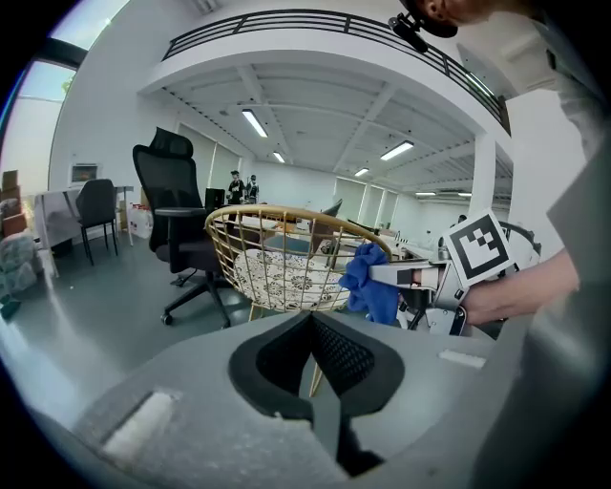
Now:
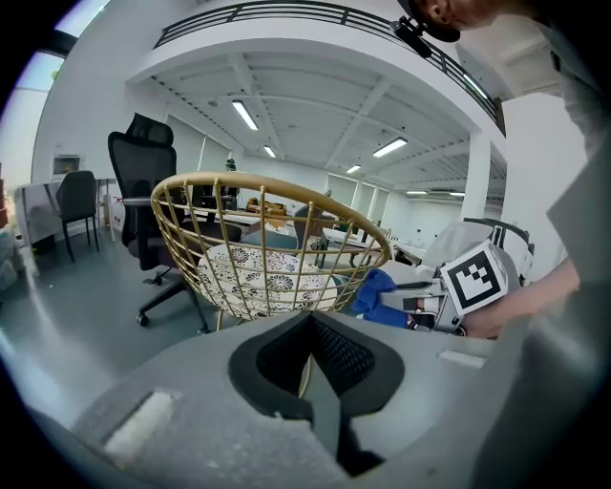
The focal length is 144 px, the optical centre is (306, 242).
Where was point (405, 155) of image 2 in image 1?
[412, 157]
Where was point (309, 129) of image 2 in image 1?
[317, 135]
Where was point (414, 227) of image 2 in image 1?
[424, 229]
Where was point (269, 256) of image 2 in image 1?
[289, 259]
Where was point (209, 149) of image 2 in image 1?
[220, 156]
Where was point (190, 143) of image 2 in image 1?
[201, 150]
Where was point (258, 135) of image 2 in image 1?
[267, 141]
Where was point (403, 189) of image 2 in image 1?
[411, 191]
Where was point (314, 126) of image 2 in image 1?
[322, 132]
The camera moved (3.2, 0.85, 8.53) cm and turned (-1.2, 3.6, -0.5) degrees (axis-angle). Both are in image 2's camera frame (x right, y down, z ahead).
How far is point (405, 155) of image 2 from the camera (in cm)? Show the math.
In image 1: (412, 157)
Lens distortion: too large to triangulate
Depth by eye ≈ 299.8 cm
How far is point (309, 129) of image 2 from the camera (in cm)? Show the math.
In image 1: (317, 135)
Lens distortion: too large to triangulate
Depth by eye ≈ 308.2 cm
